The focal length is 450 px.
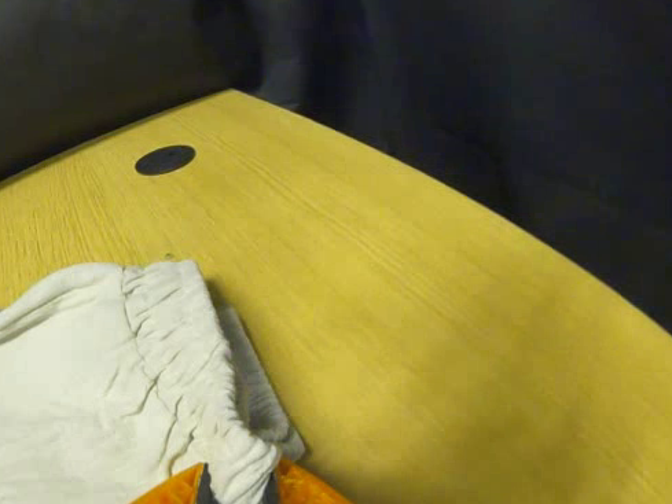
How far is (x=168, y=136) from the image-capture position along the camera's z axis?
16.21 inches

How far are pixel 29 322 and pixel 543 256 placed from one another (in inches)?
11.70

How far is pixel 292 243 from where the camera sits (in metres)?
0.27

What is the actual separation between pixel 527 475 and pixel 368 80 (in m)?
0.63

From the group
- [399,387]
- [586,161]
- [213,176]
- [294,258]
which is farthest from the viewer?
[586,161]

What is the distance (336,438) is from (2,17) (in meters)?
0.47

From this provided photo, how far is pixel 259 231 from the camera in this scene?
0.28 m

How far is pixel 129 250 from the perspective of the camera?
26.7 cm

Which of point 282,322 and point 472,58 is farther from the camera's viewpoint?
point 472,58

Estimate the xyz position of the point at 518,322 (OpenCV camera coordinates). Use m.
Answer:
(0.095, 0.038, 0.211)

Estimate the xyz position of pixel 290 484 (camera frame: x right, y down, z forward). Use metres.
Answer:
(-0.009, 0.075, 0.110)

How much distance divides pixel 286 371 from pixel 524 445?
113 millimetres

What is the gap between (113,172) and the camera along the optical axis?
0.36m

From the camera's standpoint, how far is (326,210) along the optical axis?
293 millimetres

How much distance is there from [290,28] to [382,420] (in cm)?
54.6

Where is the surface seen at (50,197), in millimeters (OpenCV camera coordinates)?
(-252, -62, 334)

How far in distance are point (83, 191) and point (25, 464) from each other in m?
0.28

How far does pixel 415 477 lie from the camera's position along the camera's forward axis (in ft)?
0.49

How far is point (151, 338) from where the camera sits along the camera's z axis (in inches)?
7.03

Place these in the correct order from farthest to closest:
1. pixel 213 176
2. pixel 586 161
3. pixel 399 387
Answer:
pixel 586 161
pixel 213 176
pixel 399 387

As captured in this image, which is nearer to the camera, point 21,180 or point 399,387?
point 399,387

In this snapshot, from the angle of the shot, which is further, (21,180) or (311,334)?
(21,180)

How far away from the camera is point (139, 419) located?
0.15 meters
